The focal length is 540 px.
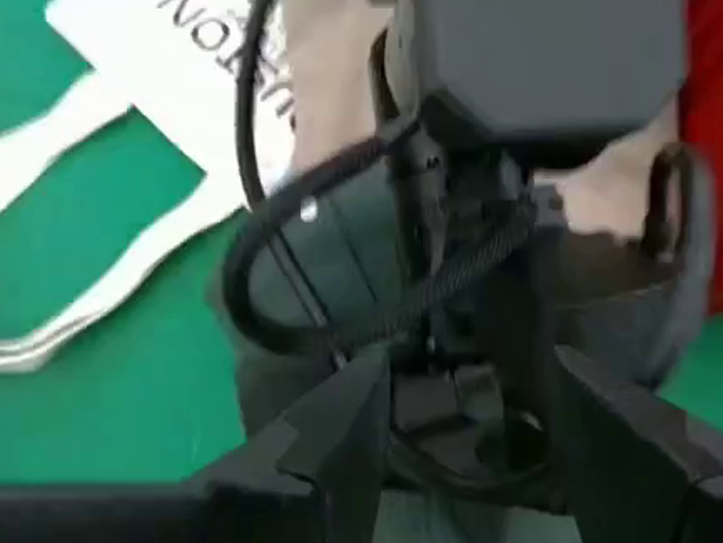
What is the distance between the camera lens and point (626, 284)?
0.138m

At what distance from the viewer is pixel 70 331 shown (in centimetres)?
40.0

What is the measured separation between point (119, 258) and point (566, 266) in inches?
14.27

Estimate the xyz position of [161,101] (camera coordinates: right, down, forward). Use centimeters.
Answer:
(-15.7, -13.5, 44.9)

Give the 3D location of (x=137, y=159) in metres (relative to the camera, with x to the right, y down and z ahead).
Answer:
(-0.172, -0.087, 0.441)

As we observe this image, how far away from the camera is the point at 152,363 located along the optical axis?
1.341 ft

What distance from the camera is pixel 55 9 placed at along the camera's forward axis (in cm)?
46.4

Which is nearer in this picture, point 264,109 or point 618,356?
point 618,356

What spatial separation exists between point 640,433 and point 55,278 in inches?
17.16

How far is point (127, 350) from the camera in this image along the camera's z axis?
411 mm

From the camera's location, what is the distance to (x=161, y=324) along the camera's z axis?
415 mm

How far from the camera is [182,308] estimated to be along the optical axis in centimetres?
41.8

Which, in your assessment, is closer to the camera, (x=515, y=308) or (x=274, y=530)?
(x=274, y=530)

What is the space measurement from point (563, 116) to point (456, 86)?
0.024m

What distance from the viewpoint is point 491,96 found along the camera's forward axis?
0.115 metres

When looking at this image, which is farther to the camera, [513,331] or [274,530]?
[513,331]

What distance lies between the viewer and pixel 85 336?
16.21 inches

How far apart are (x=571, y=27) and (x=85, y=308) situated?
1.268 feet

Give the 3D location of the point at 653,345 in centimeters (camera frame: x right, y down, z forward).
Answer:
(7.8, 2.0, 13.6)

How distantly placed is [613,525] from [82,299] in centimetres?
40.9

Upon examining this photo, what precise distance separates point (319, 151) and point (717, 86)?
27.8cm

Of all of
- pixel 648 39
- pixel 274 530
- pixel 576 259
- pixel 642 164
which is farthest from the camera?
pixel 642 164

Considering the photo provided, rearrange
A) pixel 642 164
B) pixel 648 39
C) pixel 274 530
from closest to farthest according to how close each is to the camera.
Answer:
1. pixel 274 530
2. pixel 648 39
3. pixel 642 164
